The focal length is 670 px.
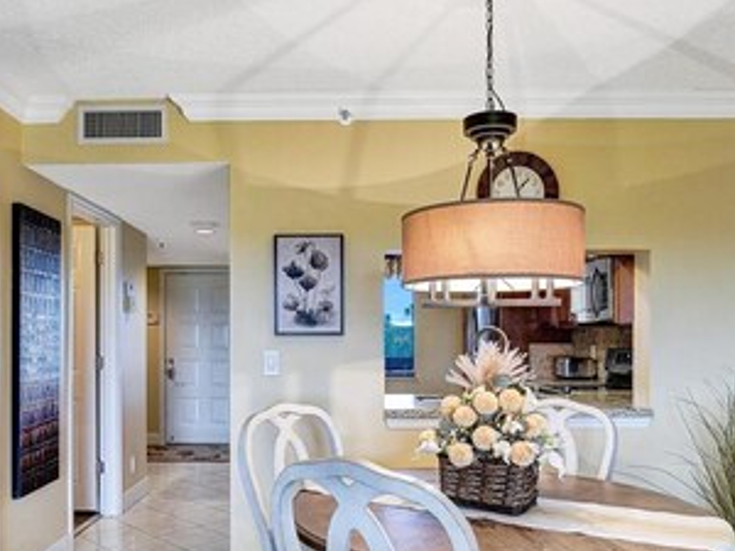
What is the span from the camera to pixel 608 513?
1.94m

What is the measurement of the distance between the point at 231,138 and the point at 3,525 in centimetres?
211

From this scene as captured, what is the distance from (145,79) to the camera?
3.05 meters

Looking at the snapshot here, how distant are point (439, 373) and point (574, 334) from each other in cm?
118

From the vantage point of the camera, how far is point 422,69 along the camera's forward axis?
2971 mm

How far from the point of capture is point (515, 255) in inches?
67.6

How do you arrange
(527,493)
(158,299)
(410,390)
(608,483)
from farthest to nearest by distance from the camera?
(158,299), (410,390), (608,483), (527,493)

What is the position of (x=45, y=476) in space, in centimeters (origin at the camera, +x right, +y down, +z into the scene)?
(-167, 104, 332)

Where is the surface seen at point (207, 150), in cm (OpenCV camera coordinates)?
(-79, -60, 329)

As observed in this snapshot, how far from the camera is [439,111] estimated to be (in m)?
3.32

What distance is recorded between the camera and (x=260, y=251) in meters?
3.26

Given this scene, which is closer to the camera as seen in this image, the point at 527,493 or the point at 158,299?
the point at 527,493

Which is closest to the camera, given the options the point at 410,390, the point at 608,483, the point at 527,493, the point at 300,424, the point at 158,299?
the point at 527,493

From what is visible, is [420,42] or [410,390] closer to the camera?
[420,42]

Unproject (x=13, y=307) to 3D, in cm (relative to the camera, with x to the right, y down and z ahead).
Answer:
(-166, 15, 305)

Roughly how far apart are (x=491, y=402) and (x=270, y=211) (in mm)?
1757

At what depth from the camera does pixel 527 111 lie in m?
3.34

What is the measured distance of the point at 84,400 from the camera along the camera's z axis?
14.3ft

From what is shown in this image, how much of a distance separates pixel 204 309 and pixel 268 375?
4419 millimetres

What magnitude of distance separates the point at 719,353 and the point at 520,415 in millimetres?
1869

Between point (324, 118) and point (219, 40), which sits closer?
point (219, 40)

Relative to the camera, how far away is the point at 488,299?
6.94 ft

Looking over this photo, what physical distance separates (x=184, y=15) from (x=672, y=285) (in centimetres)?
250
